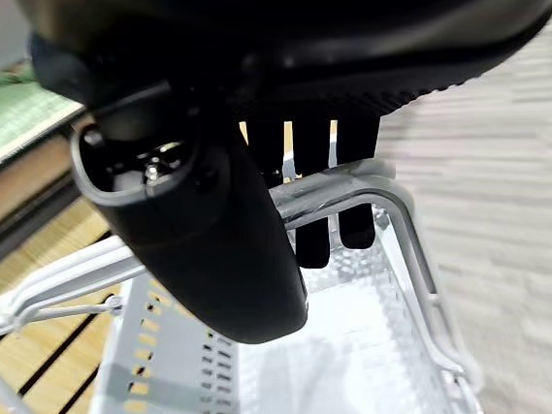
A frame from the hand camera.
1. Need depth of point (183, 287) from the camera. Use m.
The camera is 0.071 meters from point (183, 287).
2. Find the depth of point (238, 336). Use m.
The camera is 0.085 meters from point (238, 336).
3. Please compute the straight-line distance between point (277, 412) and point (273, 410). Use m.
0.007 meters
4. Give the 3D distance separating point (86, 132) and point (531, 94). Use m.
Roughly 1.438 meters.
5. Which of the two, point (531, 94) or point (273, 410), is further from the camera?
Point (531, 94) is more distant.
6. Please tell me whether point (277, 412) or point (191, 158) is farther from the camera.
Point (277, 412), it's more distant.
